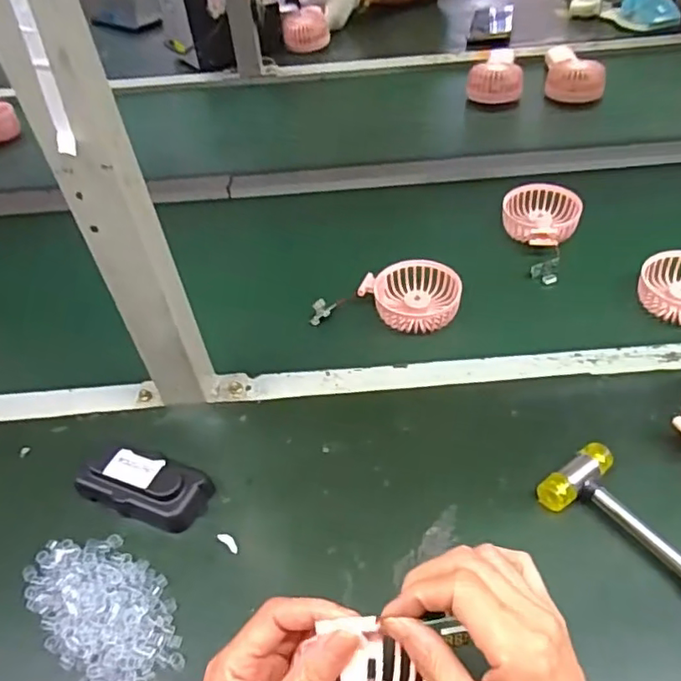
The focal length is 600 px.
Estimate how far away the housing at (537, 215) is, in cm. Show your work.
Opposite edges: (501, 214), (582, 214)
Real size ≈ 9.5 cm
Apparent size = 582 - 501 = 81 px
Distance from the camera = focal length * real size / apparent size = 600 * 9.5 / 81 = 70.4 cm
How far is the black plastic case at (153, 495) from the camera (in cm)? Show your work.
Opposite edges: (90, 465), (205, 511)
Real size ≈ 9.7 cm
Apparent size = sqrt((205 - 90)^2 + (511 - 465)^2) = 124 px
Distance from the camera = focal length * real size / apparent size = 600 * 9.7 / 124 = 46.9 cm
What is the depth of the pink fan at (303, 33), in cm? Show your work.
Opposite edges: (282, 30), (329, 30)
Real size ≈ 9.3 cm
Apparent size = 329 - 282 = 47 px
Distance from the camera = focal length * real size / apparent size = 600 * 9.3 / 47 = 118.7 cm
